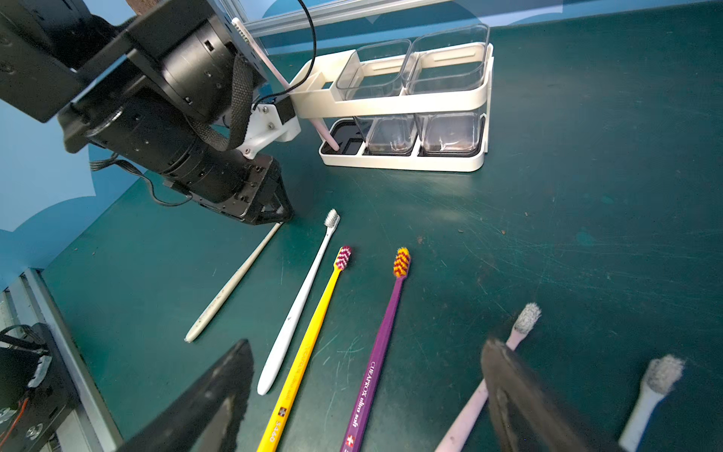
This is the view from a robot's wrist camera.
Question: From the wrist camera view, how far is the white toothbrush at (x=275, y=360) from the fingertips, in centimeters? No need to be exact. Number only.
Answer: 18

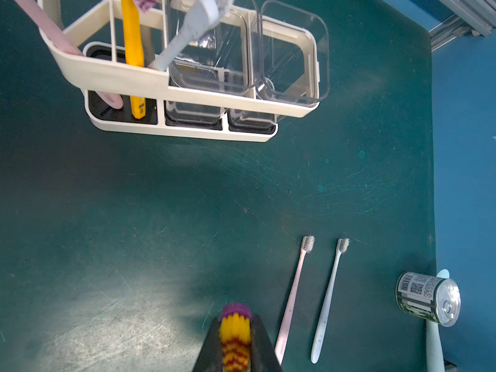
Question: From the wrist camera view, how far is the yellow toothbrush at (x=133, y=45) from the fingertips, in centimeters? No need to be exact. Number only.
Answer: 17

